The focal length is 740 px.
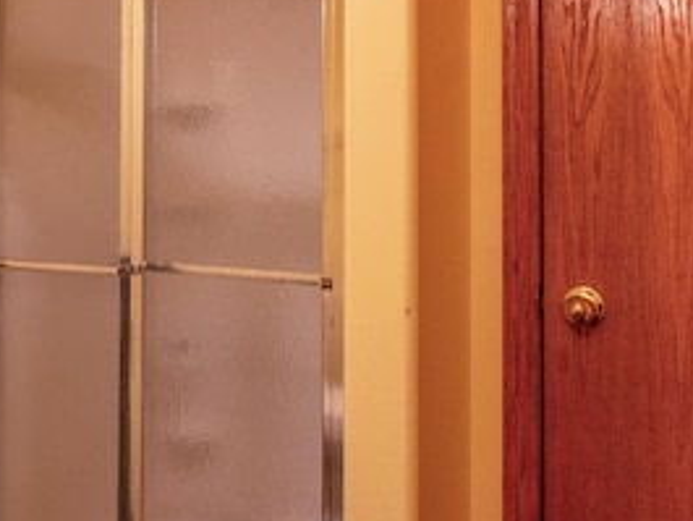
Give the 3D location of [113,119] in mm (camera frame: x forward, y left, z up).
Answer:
(1731, 571, 346)

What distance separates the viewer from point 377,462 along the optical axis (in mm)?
1288

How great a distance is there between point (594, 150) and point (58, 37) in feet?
4.30

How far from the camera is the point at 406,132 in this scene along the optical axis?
4.00ft

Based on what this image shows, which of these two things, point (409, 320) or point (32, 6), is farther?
point (32, 6)

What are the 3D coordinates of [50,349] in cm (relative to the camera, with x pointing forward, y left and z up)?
(188, 78, -24)

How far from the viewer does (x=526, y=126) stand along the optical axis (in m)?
1.36

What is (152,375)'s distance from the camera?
172 cm

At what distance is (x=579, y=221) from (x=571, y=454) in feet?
1.26

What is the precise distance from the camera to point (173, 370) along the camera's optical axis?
67.3 inches

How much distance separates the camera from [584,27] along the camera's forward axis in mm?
1325

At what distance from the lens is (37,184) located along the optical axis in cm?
185

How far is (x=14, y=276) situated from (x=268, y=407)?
82 centimetres

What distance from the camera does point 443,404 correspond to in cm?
136

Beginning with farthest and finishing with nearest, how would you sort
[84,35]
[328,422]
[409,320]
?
[84,35] → [328,422] → [409,320]

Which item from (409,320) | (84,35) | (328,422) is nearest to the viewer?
(409,320)

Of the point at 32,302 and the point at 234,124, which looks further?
the point at 32,302

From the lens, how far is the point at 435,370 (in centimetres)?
133

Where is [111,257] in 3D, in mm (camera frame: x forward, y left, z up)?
(1766, 582, 4)

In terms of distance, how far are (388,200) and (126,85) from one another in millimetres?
788

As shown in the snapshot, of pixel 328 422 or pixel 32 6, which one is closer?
pixel 328 422

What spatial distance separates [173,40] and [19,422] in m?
1.10

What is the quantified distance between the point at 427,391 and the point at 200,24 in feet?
3.00
